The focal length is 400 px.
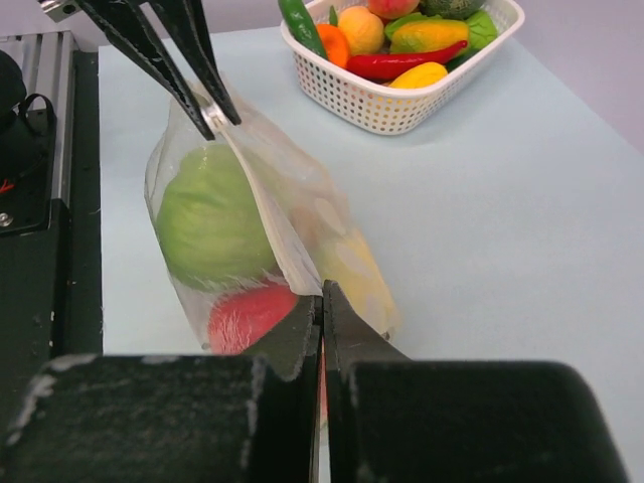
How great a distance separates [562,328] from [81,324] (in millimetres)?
463

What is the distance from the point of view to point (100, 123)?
516mm

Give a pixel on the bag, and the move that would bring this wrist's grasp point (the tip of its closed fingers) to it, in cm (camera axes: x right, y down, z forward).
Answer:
(252, 231), offset (-3.9, -2.0, 7.3)

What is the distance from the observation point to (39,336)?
0.347 meters

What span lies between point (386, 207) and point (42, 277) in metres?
0.362

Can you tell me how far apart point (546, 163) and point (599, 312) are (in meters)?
0.214

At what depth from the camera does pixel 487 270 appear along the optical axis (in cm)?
41.5

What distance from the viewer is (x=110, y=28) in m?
0.165

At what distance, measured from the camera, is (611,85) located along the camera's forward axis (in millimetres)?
555

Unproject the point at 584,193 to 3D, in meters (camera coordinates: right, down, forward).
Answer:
(0.329, -0.054, 0.488)

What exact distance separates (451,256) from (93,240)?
1.258 ft

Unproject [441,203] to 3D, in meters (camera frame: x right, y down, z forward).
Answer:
(0.140, -0.040, 0.465)

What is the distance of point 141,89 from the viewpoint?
556mm

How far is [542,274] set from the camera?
0.416 metres

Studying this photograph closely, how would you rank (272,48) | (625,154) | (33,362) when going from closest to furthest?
(33,362) → (625,154) → (272,48)

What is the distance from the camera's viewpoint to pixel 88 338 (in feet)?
1.167

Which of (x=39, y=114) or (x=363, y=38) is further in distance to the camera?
(x=363, y=38)

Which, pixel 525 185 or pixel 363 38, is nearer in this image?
pixel 525 185
